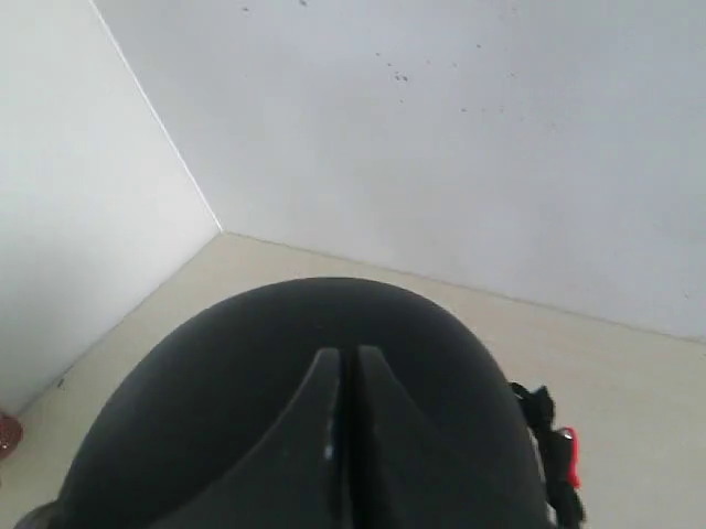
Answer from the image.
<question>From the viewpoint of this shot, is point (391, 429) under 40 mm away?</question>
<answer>nope</answer>
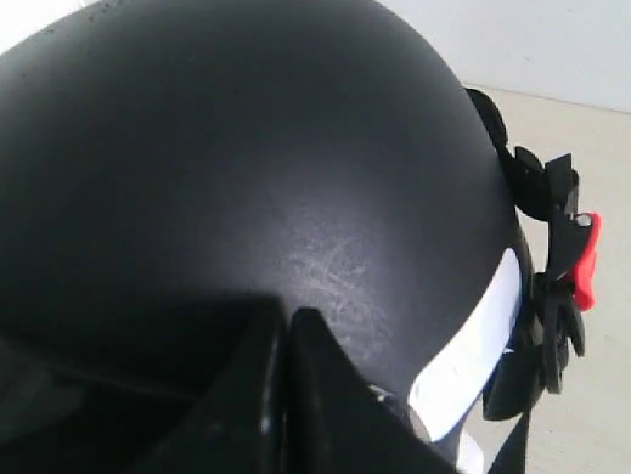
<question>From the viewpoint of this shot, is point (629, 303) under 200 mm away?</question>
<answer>nope</answer>
